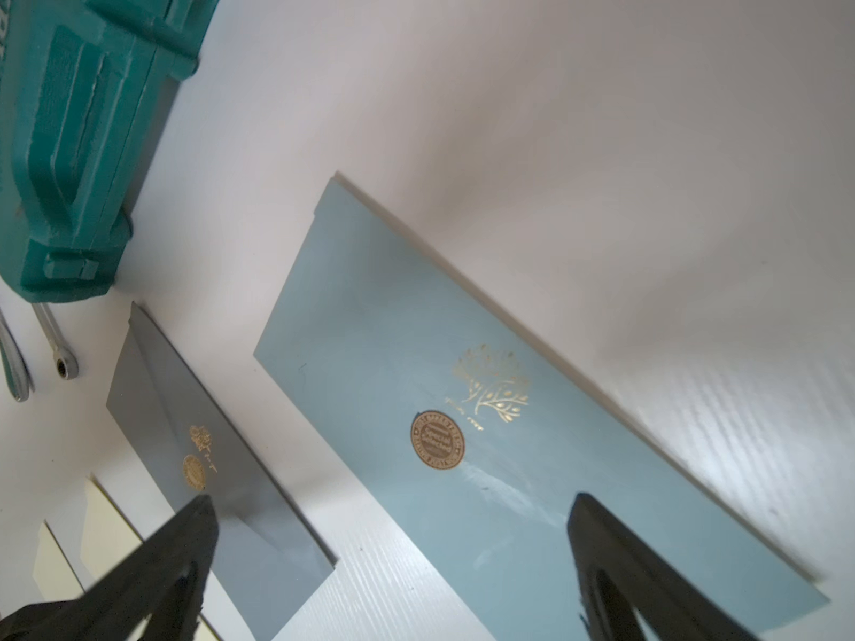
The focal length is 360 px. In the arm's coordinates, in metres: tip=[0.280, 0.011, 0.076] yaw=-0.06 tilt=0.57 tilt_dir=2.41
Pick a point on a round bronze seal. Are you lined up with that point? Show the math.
Round bronze seal: at (437, 440)
Going straight down, the gripper lands at: (462, 418)
Gap right in the image ≈ -0.011 m
Gap up in the image ≈ -0.012 m
Image right, in the arm's axes = (cos(yaw), sin(yaw)) = (cos(-0.06), sin(-0.06)) = (0.998, -0.060)
Image up, in the arm's axes = (-sin(yaw), cos(yaw)) = (0.060, 0.998)
Move = gap right · image right + gap up · image up = -0.011 · (0.998, -0.060) + (-0.012) · (0.060, 0.998) = (-0.012, -0.011) m
New position = tip + move = (0.280, 0.011) + (-0.012, -0.011) = (0.268, 0.000) m
Distance to move = √((-0.012)² + (-0.011)²) = 0.016 m
Lined up (within 0.02 m)? 0.016 < 0.02, so yes
